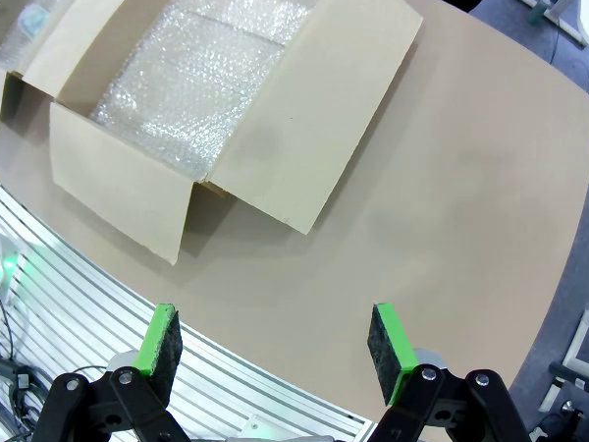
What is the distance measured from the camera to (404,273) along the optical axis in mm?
414

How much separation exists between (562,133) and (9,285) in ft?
3.581

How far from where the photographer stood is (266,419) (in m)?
0.543

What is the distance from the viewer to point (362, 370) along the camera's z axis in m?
0.406

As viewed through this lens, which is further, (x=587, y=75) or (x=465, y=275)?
(x=587, y=75)

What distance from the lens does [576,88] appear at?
42.0 centimetres

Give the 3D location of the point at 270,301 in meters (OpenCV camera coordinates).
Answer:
(-0.029, 0.097, 0.424)

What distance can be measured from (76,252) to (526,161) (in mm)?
778

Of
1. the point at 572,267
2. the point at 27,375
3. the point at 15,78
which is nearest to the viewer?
the point at 15,78

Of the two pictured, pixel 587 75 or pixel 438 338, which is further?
pixel 587 75

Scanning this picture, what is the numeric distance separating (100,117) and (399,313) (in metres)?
0.488

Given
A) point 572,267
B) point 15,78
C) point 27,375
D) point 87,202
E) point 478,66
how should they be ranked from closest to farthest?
point 87,202 → point 478,66 → point 15,78 → point 27,375 → point 572,267

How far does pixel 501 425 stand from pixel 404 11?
0.497 m

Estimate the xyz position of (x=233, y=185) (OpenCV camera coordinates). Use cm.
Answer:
(-6.3, -3.7, 36.2)

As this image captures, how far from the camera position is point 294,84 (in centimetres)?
36.8

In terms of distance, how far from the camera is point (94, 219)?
1.495 ft

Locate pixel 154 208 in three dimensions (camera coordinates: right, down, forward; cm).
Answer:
(-15.3, -1.4, 36.8)

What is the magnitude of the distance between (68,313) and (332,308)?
0.529m

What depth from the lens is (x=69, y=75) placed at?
0.375 metres

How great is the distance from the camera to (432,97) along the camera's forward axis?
1.424 feet

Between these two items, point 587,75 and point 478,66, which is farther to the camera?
point 587,75

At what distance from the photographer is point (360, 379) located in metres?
0.405

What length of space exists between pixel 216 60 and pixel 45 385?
0.732m
